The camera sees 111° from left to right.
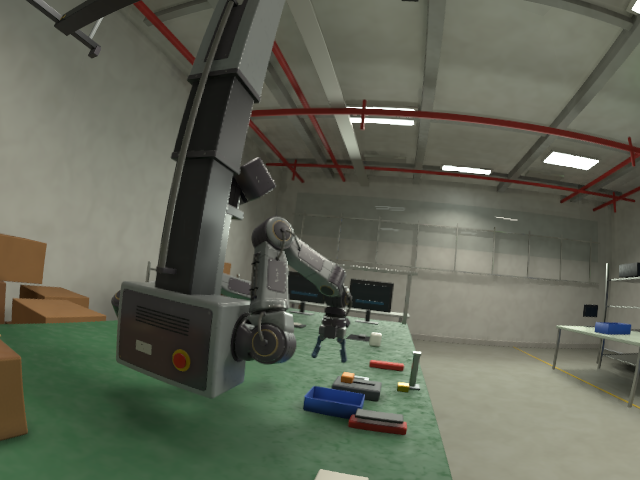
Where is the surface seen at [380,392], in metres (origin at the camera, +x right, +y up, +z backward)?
(0.239, -0.603, -1.201)

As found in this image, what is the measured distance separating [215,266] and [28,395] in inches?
25.26

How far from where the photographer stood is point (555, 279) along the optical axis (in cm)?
733.5

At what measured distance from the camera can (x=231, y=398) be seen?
3.126 ft

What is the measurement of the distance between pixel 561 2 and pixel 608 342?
9.00m

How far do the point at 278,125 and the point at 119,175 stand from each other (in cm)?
364.3

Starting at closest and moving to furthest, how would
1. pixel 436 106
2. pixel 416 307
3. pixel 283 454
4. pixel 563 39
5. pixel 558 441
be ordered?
pixel 283 454
pixel 558 441
pixel 563 39
pixel 436 106
pixel 416 307

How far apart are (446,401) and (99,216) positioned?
480.4 centimetres

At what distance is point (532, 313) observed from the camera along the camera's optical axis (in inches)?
293.88

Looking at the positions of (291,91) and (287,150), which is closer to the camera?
(291,91)

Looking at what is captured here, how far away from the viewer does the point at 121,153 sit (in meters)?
3.79

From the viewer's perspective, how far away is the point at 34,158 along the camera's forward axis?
2.50m

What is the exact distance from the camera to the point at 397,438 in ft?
2.58

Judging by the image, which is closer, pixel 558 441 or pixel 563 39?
pixel 558 441

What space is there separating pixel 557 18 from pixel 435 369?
17.288 ft

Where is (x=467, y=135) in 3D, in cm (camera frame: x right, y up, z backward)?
(285.4, 202.2, -575.8)

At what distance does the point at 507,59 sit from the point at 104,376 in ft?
16.15

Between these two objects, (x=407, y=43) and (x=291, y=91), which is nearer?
(x=407, y=43)

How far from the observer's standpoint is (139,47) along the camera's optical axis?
11.970 ft

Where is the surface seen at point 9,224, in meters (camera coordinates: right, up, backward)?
(-3.132, 0.156, -2.296)

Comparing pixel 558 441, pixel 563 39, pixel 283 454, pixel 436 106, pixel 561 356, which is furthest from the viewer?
pixel 561 356

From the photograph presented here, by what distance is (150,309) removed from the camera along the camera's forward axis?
65.9 cm

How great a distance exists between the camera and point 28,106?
2.28 metres
